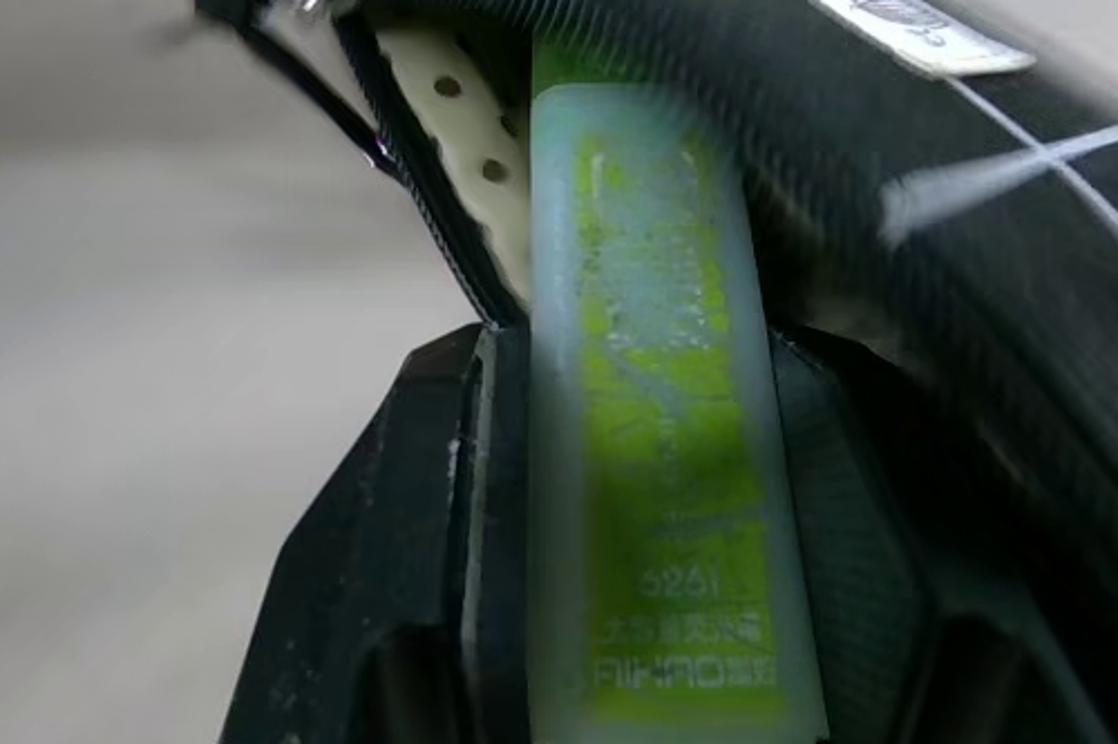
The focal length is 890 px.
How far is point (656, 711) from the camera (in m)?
0.068
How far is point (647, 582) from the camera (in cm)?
7.2
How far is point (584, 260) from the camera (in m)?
0.089
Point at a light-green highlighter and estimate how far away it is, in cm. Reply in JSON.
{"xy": [656, 396], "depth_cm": 8.1}
